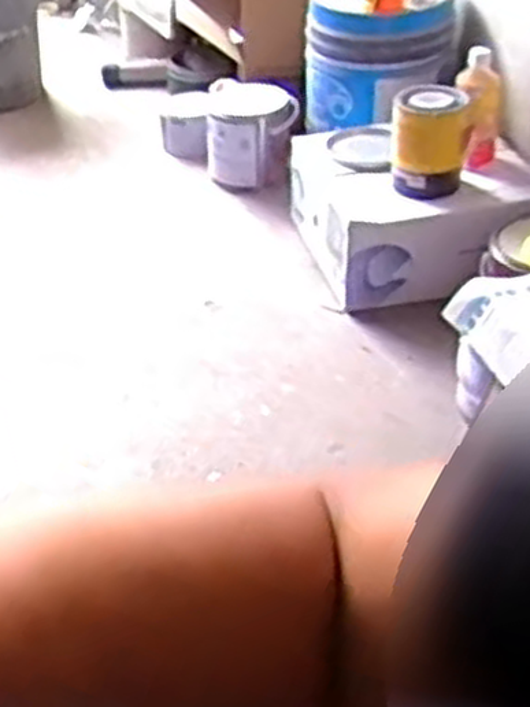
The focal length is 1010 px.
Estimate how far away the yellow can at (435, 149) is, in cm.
156.0
